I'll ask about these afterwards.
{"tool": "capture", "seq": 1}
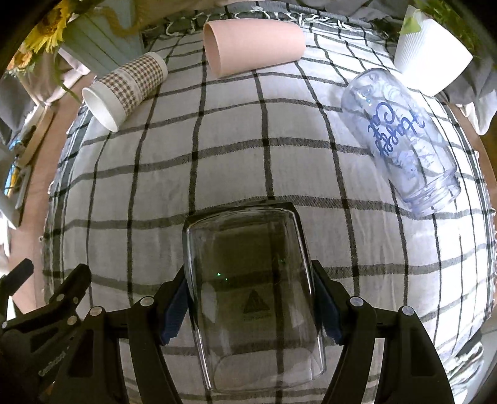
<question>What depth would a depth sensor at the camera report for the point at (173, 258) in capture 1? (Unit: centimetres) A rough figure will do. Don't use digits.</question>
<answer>Fourteen centimetres</answer>
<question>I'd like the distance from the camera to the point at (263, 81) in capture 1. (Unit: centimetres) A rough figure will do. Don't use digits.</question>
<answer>Seventeen centimetres</answer>
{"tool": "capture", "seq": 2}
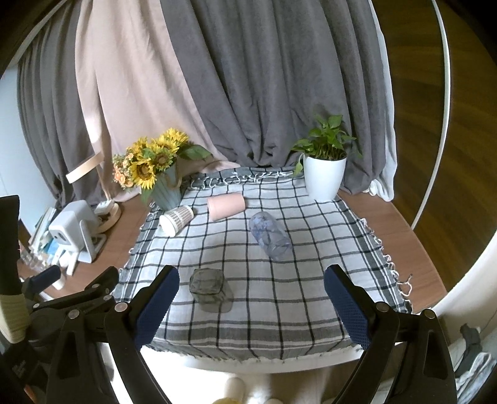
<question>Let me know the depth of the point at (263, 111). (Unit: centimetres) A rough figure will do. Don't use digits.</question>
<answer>Fifty-nine centimetres</answer>
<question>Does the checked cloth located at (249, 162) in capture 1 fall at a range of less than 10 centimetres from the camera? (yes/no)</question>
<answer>No</answer>
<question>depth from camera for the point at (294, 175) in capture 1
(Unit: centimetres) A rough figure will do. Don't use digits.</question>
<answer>Fourteen centimetres</answer>
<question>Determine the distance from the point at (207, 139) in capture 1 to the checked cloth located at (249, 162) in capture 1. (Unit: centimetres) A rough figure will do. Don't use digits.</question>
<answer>Five centimetres</answer>
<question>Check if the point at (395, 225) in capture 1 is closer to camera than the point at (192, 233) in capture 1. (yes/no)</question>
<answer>No</answer>
